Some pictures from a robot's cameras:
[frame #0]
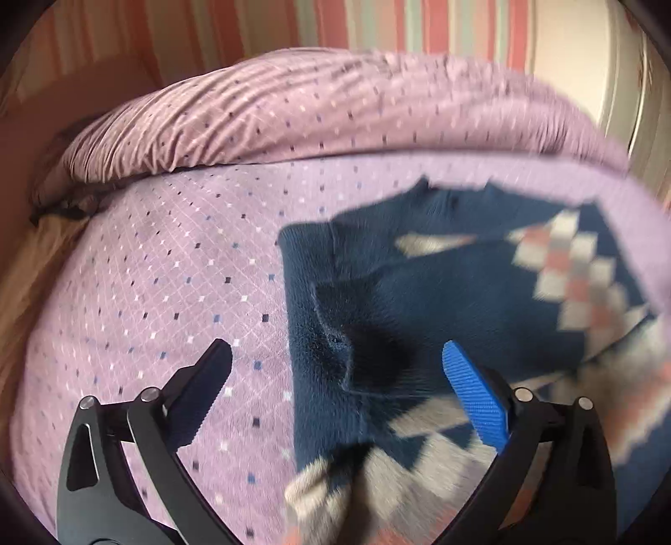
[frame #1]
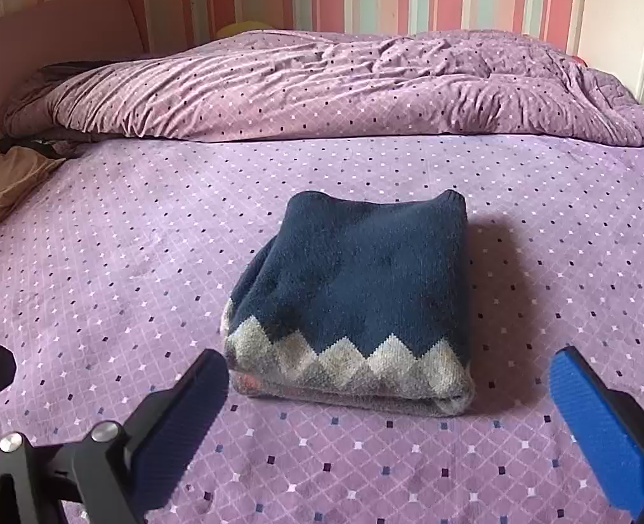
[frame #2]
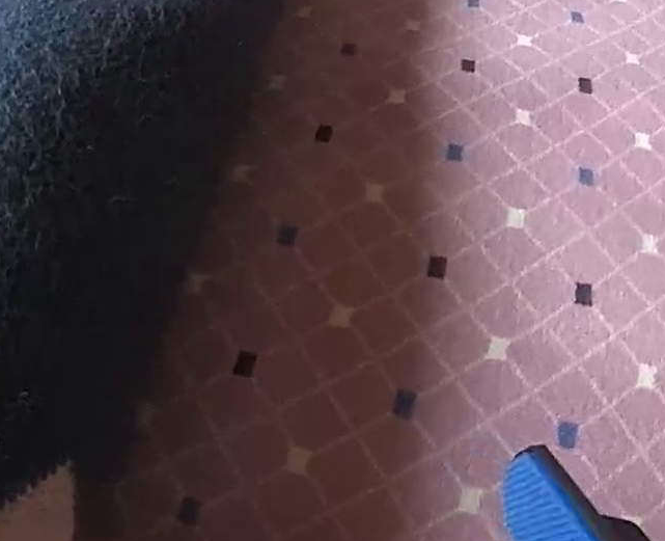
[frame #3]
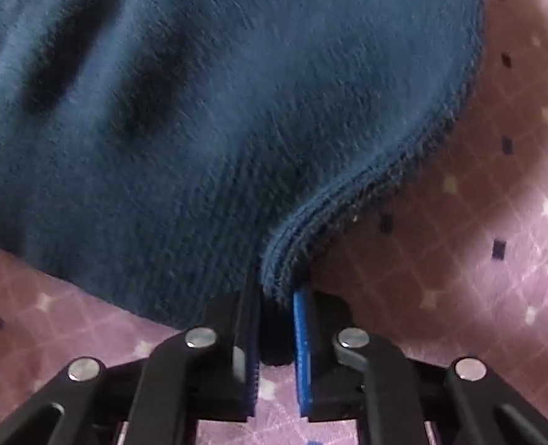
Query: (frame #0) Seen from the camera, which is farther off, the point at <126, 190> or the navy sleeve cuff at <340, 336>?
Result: The point at <126, 190> is deeper.
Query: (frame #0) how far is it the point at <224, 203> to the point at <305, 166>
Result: That's roughly 0.152 m.
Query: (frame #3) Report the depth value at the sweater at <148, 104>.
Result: It's about 0.146 m away.
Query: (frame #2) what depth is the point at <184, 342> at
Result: Roughly 0.208 m.
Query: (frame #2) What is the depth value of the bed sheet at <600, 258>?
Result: The depth is 0.213 m.
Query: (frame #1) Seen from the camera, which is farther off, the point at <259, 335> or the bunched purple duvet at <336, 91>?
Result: I think the bunched purple duvet at <336, 91>.
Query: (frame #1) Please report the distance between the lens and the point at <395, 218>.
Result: I'd say 0.488 m.
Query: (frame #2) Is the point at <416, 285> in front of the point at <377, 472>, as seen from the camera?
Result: No
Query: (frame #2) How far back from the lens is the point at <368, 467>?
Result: It's 0.183 m away.
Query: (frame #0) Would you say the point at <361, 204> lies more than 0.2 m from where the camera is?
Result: Yes
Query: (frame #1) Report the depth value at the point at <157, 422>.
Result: About 0.080 m.
